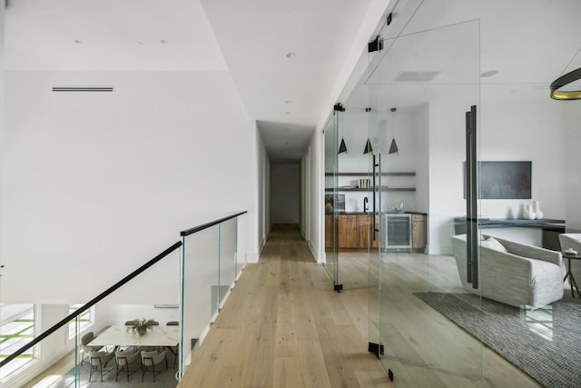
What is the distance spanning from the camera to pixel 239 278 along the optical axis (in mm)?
4336

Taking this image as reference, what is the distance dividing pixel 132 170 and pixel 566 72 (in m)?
5.87

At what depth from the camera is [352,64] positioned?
2.96 metres

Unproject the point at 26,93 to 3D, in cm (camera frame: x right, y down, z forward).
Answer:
(-486, -186, 543)

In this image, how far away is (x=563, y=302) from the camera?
3.09ft

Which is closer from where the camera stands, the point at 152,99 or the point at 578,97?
the point at 578,97

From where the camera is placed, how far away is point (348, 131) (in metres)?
4.14

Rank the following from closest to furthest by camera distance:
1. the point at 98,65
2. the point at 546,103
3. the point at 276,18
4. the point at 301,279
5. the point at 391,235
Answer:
the point at 546,103 → the point at 391,235 → the point at 276,18 → the point at 301,279 → the point at 98,65

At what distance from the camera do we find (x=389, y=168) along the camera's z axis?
2.06 m

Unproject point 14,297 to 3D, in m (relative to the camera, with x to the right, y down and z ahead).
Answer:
(-4.99, 1.87, 5.33)

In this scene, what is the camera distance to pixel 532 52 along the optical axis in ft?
3.79

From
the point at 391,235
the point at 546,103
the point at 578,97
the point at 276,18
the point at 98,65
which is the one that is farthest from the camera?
the point at 98,65

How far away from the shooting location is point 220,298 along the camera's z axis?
320 centimetres

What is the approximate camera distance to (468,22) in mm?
1547

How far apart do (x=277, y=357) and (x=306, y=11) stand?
2.71m

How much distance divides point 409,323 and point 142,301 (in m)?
5.04

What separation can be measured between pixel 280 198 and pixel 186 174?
7.82m

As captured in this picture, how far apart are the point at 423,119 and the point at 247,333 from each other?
2170 millimetres

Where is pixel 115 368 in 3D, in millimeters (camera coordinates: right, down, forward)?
(-4300, 4289, 7246)

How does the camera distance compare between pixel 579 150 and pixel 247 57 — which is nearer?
pixel 579 150

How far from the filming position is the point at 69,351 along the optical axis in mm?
8055

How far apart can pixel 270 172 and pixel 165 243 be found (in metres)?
7.98

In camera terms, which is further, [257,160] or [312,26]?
[257,160]
